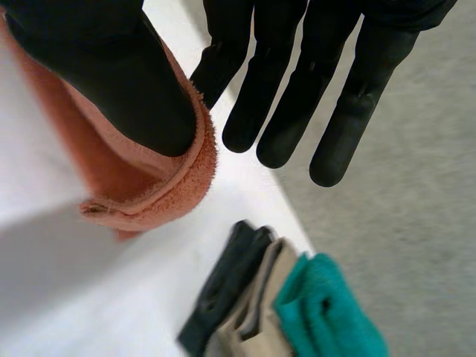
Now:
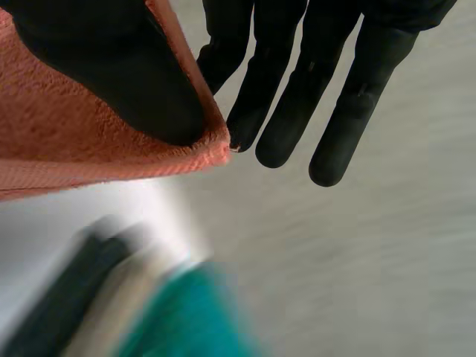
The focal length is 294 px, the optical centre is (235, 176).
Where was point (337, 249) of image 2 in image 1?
[451, 252]
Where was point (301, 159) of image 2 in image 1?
[404, 166]
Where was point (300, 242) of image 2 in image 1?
[409, 244]
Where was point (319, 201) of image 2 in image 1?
[426, 205]
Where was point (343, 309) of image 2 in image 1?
[464, 315]
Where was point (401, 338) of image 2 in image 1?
out of view
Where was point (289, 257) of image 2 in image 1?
[399, 259]
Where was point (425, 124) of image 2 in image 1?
out of view
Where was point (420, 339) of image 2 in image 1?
out of view
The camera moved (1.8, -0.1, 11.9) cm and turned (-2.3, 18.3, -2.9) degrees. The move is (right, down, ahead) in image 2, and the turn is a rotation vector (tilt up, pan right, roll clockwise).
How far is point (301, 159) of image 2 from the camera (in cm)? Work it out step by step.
Match in image 1: (404, 166)
Lens distortion: small
Corrected for the turn = (404, 166) rotated by (2.3, -18.3, 2.9) degrees = (296, 161)
Parallax in x = 296 − 301 = -5 px, too small to triangulate
Depth ≈ 58.2 cm
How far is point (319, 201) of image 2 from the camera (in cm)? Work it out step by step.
Match in image 1: (426, 205)
Lens distortion: small
Corrected for the turn = (426, 205) rotated by (2.3, -18.3, 2.9) degrees = (311, 196)
Parallax in x = 311 − 319 = -8 px, too small to triangulate
Depth ≈ 59.5 cm
